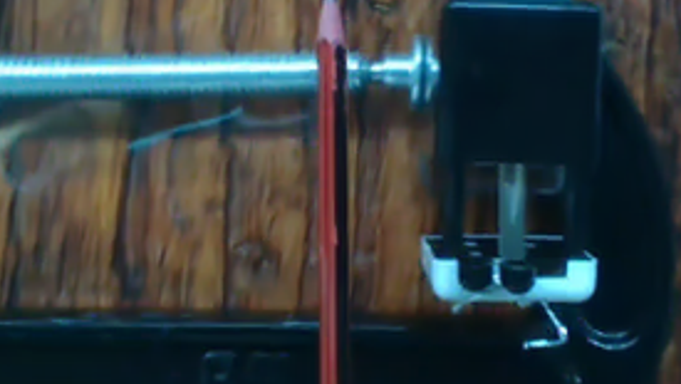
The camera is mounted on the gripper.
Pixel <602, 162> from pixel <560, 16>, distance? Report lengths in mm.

I'd say 85 millimetres.

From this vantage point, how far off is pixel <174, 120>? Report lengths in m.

The camera is 0.379 metres from pixel <174, 120>.

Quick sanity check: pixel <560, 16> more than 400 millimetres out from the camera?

no

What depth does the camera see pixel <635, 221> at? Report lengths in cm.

I'd estimate 37.0 centimetres.

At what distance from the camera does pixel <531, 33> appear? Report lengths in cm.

I'd say 29.6 centimetres.

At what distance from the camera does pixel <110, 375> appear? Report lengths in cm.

The camera is 37.8 centimetres from pixel <110, 375>.

